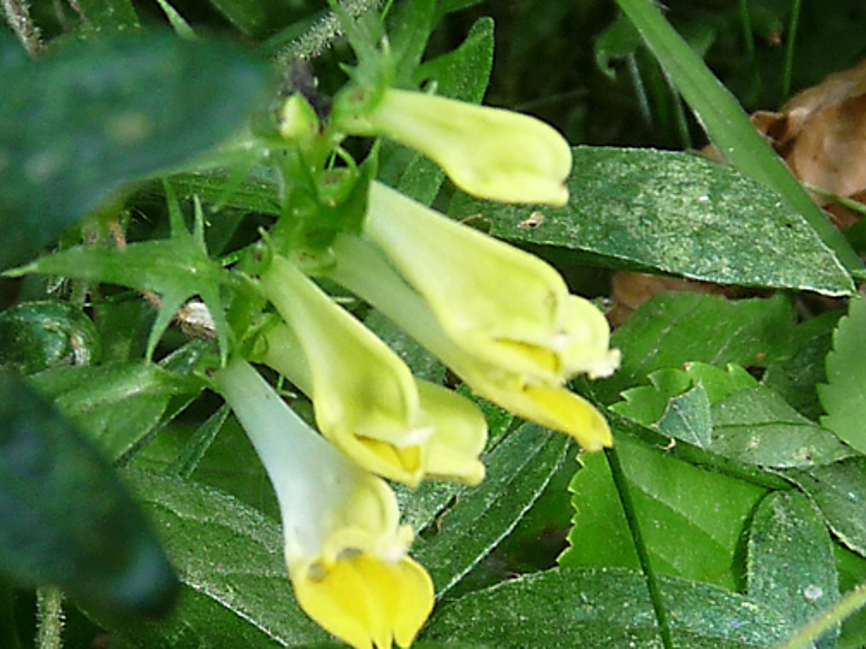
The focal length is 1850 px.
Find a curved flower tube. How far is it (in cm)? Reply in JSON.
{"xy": [333, 527], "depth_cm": 8.4}
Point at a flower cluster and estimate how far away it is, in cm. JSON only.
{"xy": [377, 389], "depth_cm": 8.3}
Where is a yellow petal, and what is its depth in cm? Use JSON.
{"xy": [365, 599], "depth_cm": 8.4}
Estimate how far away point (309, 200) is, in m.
0.084
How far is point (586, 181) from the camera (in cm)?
11.2
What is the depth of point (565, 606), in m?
0.100
